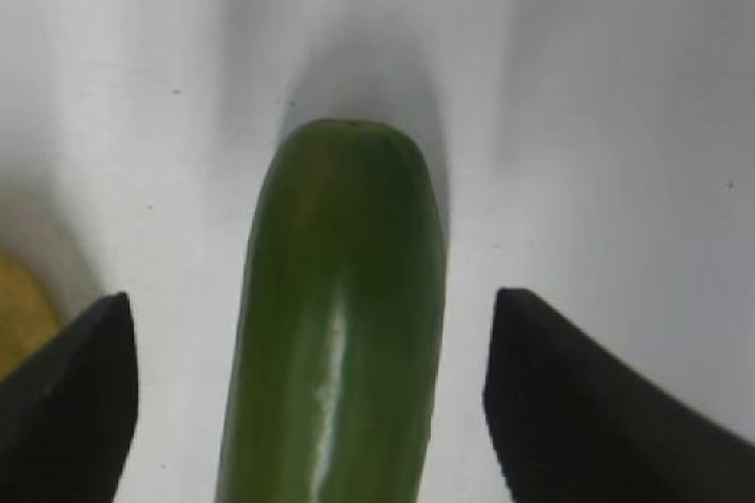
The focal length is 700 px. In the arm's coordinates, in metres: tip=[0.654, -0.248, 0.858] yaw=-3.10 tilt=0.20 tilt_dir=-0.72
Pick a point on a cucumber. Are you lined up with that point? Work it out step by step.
Cucumber: pixel (324, 440)
Where the gripper would land: (322, 293)
Offset right in the image ≈ 0.001 m
Offset up in the image ≈ -0.030 m
Image right, in the arm's axes = (cos(yaw), sin(yaw)) = (cos(-3.10), sin(-3.10)) = (-0.999, -0.042)
Image up, in the arm's axes = (-sin(yaw), cos(yaw)) = (0.042, -0.999)
Move = offset right × image right + offset up × image up = 0.001 × (-0.999, -0.042) + (-0.030) × (0.042, -0.999) = (-0.002, 0.030) m
New position = tip + move = (0.654, -0.248) + (-0.002, 0.030) = (0.652, -0.218) m
Length of the move = √((-0.002)² + 0.030²) = 0.030 m
Lined up (within 0.02 m)? 0.030 ≥ 0.02, so no
